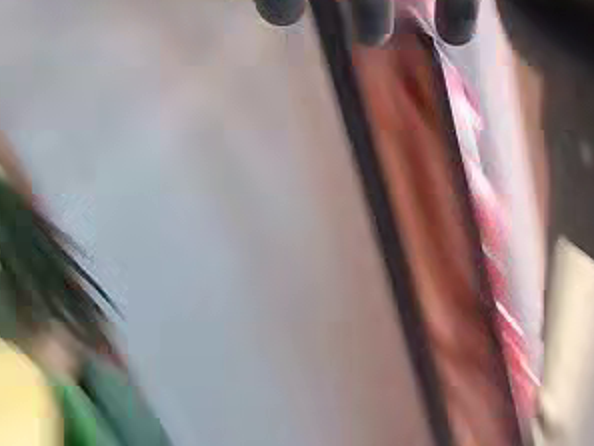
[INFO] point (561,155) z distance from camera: 2.6 inches
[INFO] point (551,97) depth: 2.5 inches
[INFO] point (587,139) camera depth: 2.4 inches
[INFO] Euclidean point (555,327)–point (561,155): 1.2 inches
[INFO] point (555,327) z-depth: 3.3 inches
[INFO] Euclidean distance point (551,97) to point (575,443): 2.2 inches
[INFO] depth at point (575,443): 3.5 inches
